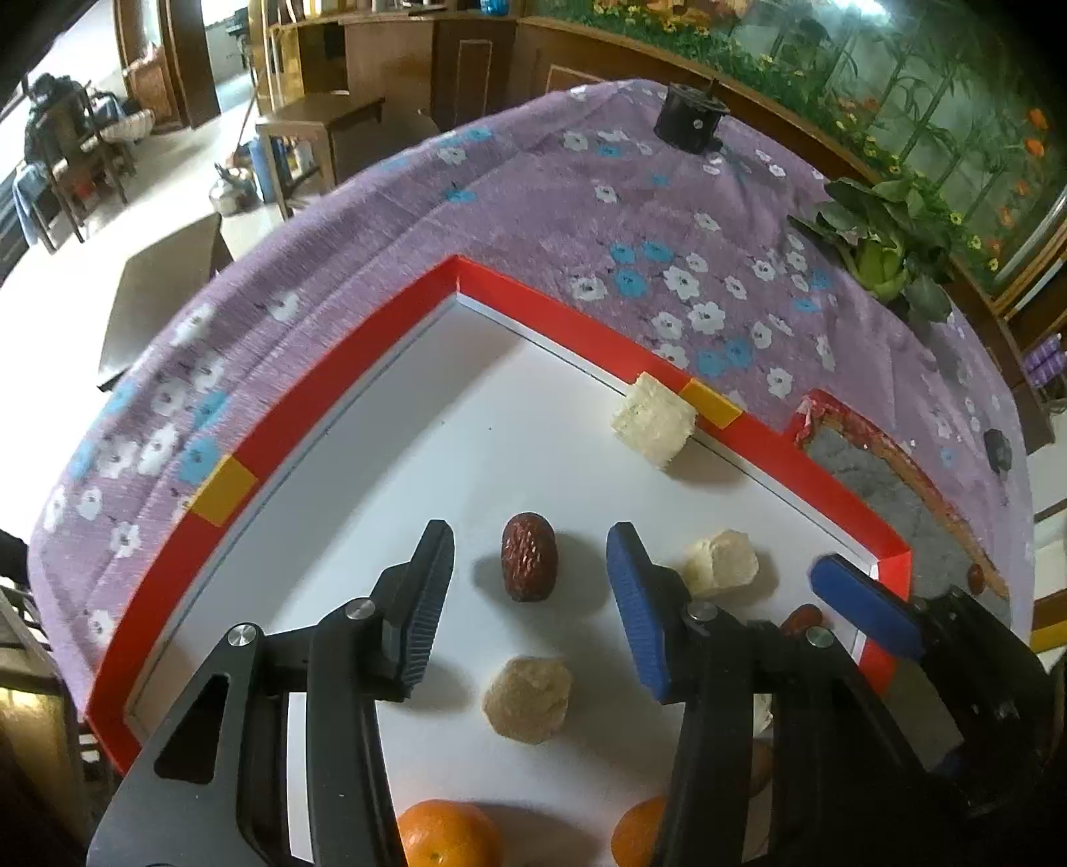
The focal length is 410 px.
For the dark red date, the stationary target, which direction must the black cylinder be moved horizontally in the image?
Left

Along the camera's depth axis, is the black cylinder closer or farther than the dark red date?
Farther

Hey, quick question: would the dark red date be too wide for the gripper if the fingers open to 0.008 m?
Yes

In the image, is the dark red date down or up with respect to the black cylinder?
Down

